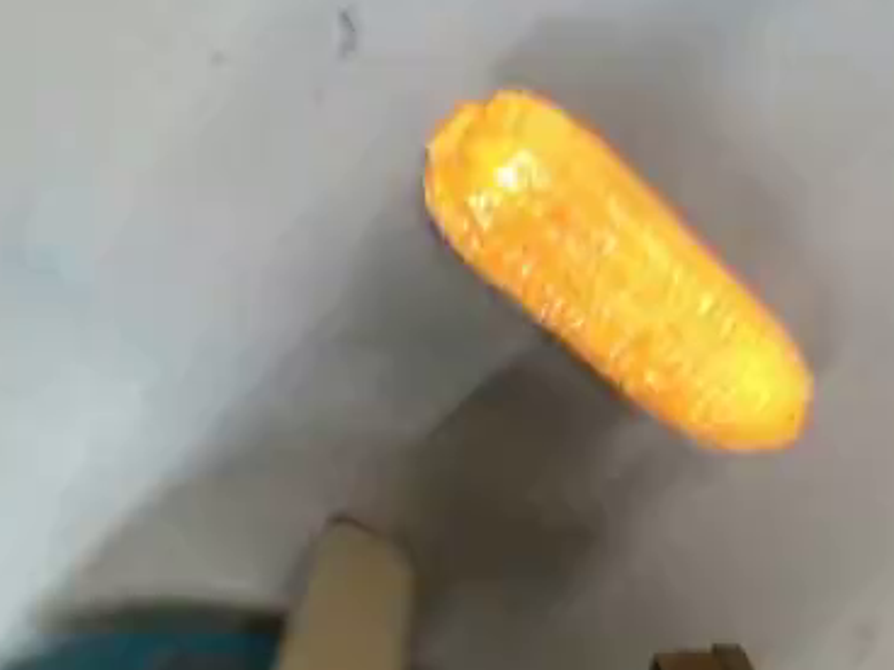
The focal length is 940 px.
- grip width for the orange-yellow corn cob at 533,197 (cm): 4
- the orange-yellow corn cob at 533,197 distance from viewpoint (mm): 226
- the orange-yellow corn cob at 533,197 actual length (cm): 13
